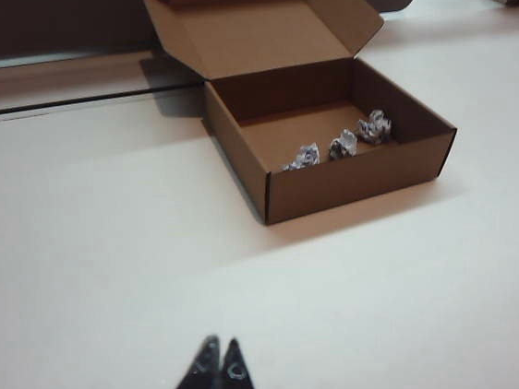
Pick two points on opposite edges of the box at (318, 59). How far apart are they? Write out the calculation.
Actual size ≈ 25.5 cm
Edges: (209, 122), (382, 23)
Apparent size = √((382 - 209)² + (122 - 23)²) = 199 px
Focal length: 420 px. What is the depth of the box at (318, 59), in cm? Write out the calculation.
Depth = focal length × actual size / apparent size = 420 × 25.5 / 199 = 53.8 cm
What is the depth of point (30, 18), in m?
0.593
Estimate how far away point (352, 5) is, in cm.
57.3
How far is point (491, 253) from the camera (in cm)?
38.0
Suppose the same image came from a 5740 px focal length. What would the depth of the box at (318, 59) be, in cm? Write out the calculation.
Depth = focal length × actual size / apparent size = 5740 × 25.5 / 199 = 735.5 cm
